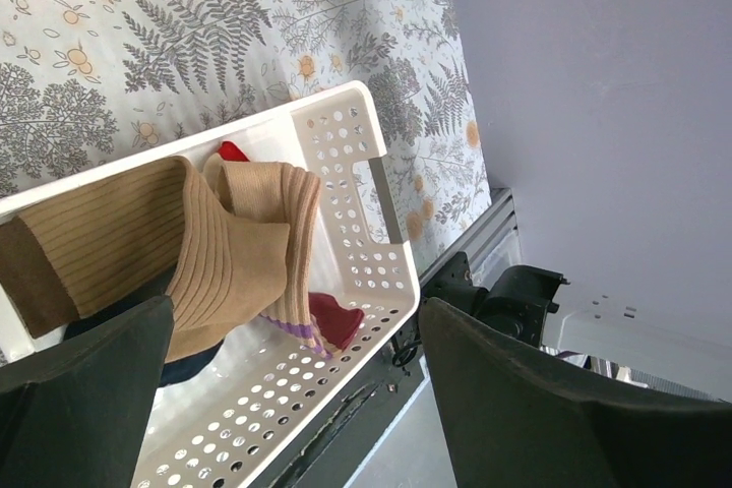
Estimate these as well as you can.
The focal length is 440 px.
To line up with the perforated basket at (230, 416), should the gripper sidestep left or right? left
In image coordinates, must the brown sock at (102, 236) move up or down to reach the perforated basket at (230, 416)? down
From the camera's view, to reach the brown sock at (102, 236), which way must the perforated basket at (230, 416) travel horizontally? left
